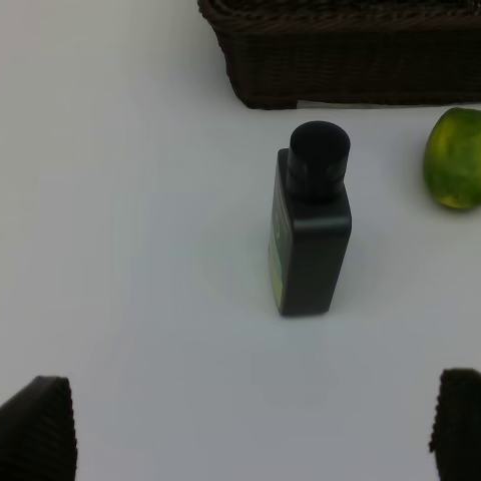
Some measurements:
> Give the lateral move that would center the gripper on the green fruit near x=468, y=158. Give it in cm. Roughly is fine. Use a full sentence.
The side offset from the fingertips to the green fruit near x=468, y=158 works out to 16 centimeters right.
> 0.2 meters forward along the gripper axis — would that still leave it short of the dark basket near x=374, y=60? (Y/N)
Y.
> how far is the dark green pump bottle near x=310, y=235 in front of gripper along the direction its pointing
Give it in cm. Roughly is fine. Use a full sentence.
Projected onto the approach axis, the distance from the fingertips to the dark green pump bottle near x=310, y=235 comes to 21 centimeters.
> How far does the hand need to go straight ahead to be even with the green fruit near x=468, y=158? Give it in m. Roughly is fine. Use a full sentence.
Only counting the approach direction, the green fruit near x=468, y=158 is forward of the fingertip plane by 0.32 meters.
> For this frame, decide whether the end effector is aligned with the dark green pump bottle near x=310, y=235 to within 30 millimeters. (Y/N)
N.
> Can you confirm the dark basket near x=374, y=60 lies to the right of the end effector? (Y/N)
Y.
